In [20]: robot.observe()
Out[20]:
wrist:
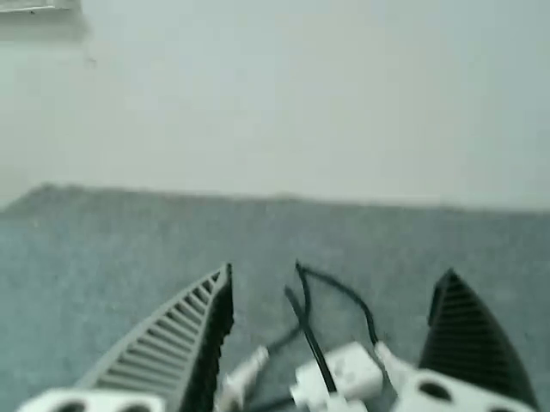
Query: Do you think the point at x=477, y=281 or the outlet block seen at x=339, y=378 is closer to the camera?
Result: The outlet block seen at x=339, y=378.
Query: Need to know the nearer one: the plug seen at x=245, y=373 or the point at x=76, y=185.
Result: The plug seen at x=245, y=373.
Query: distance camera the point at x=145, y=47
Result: 43.9 centimeters.
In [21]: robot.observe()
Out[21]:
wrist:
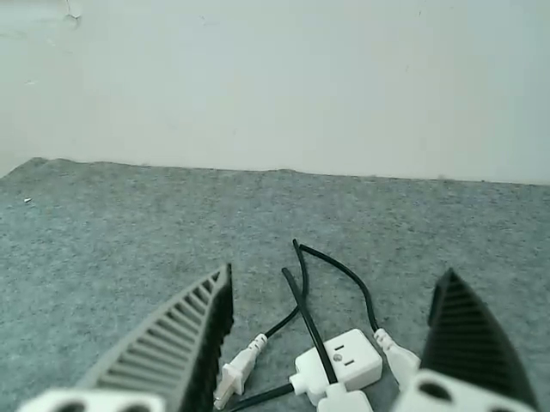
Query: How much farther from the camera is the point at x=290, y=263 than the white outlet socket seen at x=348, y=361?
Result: 10.9 centimeters.
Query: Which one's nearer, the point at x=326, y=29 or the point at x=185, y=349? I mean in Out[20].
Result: The point at x=185, y=349.
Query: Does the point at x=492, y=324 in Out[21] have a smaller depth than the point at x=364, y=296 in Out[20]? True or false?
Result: True.
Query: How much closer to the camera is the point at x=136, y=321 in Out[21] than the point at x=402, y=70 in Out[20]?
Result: 10.5 centimeters.
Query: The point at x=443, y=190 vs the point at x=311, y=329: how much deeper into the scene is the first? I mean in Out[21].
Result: 18.4 centimeters.
